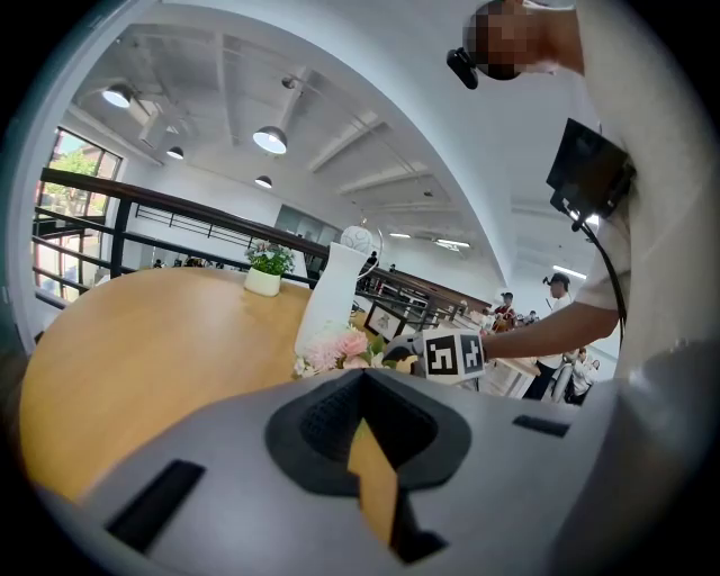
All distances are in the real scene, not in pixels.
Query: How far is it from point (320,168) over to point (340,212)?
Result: 179.0 cm
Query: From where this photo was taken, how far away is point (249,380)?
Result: 20.6 cm
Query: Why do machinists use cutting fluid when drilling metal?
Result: It cools and lubricates the cut, so the bit lasts longer and the hole comes out cleaner.
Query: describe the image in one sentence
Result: A fisheye view from a gripper over a round wooden table with a white vase, pink flowers and a potted plant, with a person standing to the right in a bright room with a dark railing.
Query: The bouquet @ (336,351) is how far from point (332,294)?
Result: 11.0 cm
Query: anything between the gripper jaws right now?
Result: No, they look empty
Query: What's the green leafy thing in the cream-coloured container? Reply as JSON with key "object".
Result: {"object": "potted plant"}
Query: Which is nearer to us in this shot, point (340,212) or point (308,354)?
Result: Point (308,354)
